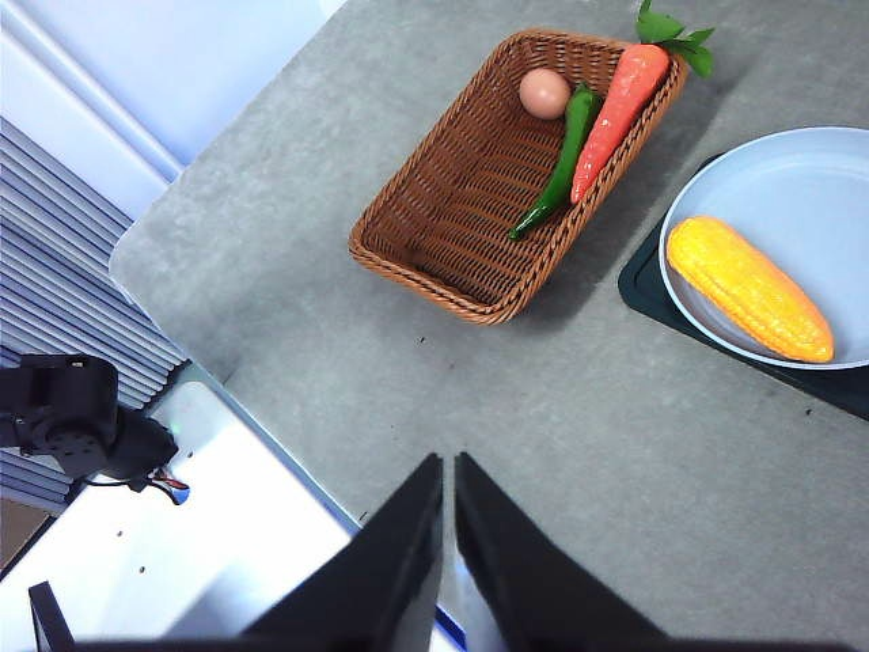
Let me know the length of the corn. In meters, please. -> 0.133 m.
Which is closer to the camera if you compare the light-blue plate and the basket? -> The light-blue plate.
What's the camera's distance to the corn (meters)? -> 0.431 m.
